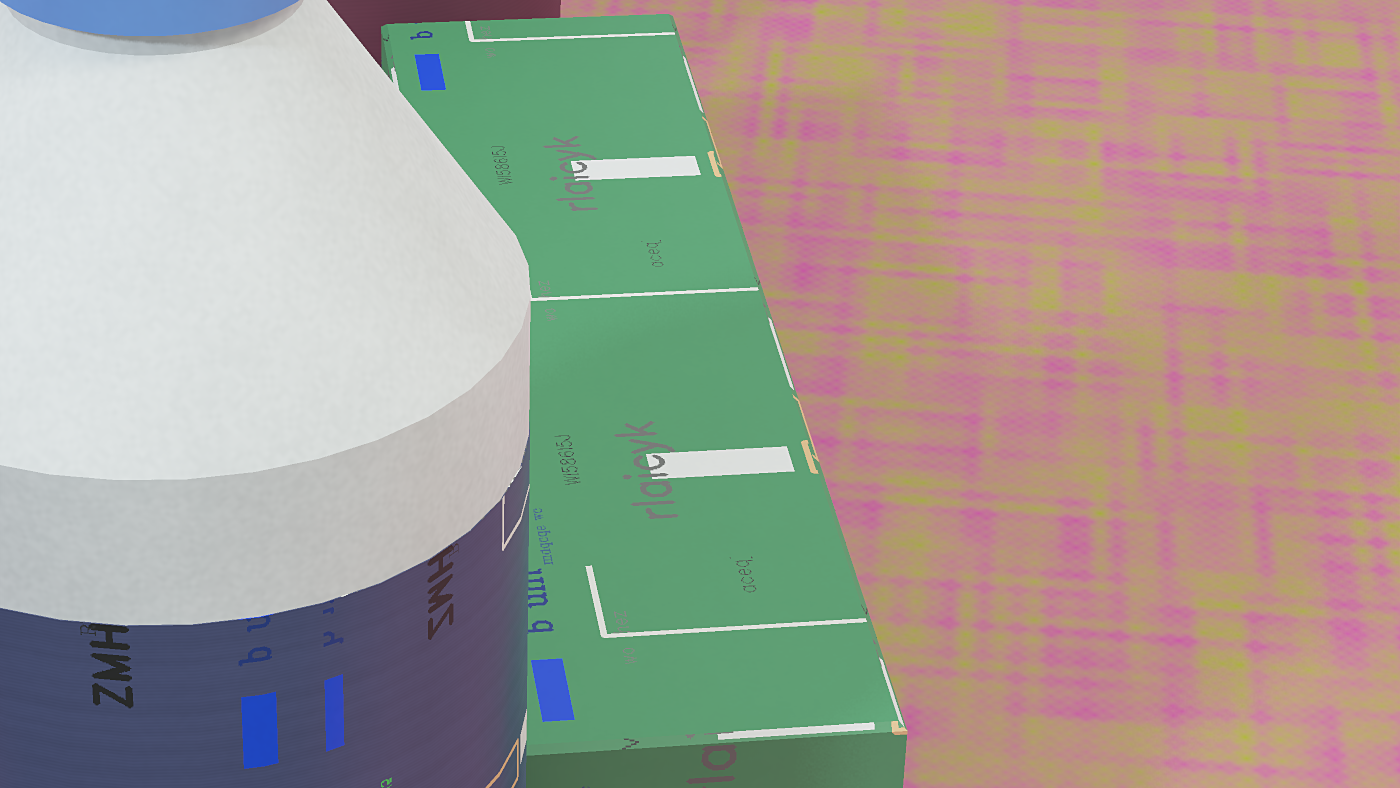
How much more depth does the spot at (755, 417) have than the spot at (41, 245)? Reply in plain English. Just about 13.5 cm.
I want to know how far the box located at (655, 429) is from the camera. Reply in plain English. I'd say 44.3 cm.
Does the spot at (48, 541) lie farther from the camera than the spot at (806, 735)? no
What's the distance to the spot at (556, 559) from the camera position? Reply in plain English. Close to 41.9 cm.
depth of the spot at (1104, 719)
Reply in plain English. About 45.9 cm.
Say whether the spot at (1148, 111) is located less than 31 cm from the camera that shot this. no
